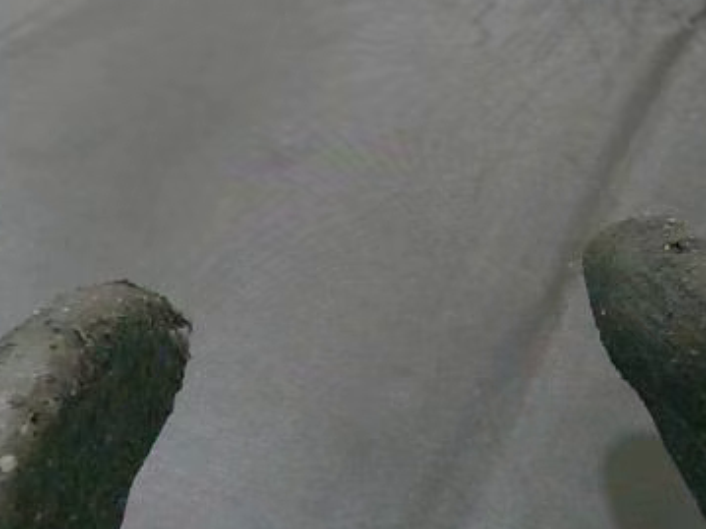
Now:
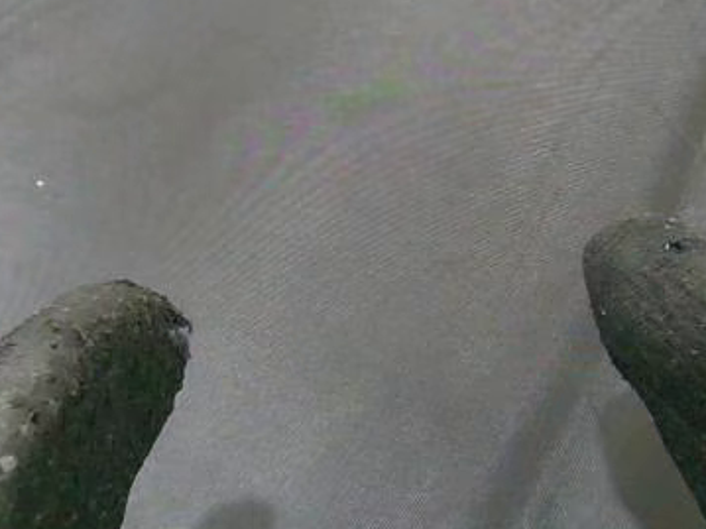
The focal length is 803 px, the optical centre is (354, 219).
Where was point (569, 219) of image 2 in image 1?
[486, 261]
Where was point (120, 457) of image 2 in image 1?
on the gripper
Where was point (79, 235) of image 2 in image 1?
[21, 279]
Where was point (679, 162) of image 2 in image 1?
[589, 207]
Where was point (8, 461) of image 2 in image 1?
on the gripper
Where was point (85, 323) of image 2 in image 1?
on the gripper
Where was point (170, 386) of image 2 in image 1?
on the gripper
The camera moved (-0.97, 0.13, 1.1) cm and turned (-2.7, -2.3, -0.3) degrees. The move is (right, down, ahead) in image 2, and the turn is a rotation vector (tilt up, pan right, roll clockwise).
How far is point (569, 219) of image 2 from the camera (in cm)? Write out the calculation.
Same point in image 1: (486, 261)
Lens distortion: small
Corrected for the turn = (486, 261) rotated by (2.7, 2.3, 0.3) degrees = (519, 224)
Shift in x = 519 - 569 = -50 px
Pixels from centre = 519 - 354 = 165 px
Depth = (focal length * move right - pixels from centre * move ahead) / shift = (803 * (-0.97) - 165 * 1.1) / (-50) = (-778.91 - 181.5) / (-50) = -960.41 / (-50) = 19.2 cm
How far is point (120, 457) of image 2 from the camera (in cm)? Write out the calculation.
Same point in image 1: it moves with the camera, so can't triangulate
Estimated depth ≈ 8.3 cm
